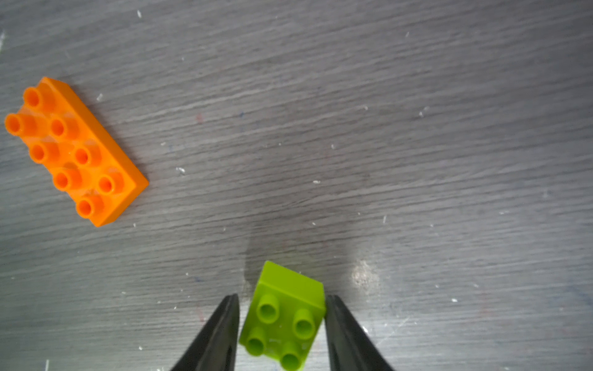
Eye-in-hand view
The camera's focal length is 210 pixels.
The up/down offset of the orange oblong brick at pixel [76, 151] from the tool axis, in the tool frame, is 5.9 centimetres up.
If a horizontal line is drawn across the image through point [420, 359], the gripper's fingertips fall above it.
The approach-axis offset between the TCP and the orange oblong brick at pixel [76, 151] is 2.8 centimetres.
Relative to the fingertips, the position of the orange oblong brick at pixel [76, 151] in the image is higher.
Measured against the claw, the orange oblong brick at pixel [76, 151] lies left.
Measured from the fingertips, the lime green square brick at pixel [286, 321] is 1.0 centimetres away.
